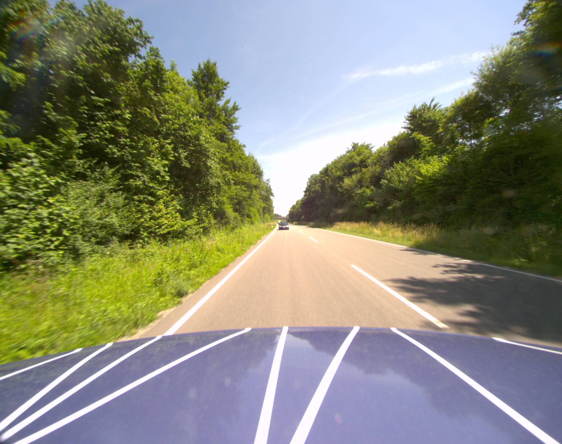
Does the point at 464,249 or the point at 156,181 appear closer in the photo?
the point at 464,249

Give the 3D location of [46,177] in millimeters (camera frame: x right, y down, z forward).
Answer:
(-6425, -1215, 5935)

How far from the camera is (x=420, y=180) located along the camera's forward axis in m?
16.7

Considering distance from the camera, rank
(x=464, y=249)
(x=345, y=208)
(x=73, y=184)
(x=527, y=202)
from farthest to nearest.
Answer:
(x=345, y=208) > (x=527, y=202) > (x=464, y=249) > (x=73, y=184)

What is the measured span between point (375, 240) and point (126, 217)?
572 inches

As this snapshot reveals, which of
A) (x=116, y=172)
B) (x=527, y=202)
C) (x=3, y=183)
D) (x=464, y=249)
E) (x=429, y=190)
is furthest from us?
(x=429, y=190)

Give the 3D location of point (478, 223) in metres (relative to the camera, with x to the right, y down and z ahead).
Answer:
(11.34, 0.07, 11.77)

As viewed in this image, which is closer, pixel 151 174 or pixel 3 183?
pixel 3 183

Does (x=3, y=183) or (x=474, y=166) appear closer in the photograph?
(x=3, y=183)

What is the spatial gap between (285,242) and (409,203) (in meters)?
13.8

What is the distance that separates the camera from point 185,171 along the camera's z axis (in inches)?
546

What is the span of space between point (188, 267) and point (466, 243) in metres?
11.4

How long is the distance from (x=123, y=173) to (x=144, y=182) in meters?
0.80

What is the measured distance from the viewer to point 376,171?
28510 millimetres

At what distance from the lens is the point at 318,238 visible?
18441mm

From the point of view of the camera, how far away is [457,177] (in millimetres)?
13541

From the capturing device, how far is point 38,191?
5.53 metres

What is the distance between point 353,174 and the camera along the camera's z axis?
1519 inches

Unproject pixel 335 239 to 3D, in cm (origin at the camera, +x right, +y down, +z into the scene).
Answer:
(439, 140, 1667)

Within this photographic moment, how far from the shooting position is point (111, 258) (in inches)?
303

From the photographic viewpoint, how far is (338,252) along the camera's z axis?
10135 millimetres

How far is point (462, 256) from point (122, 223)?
13.1 metres

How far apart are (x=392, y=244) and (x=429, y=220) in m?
5.93
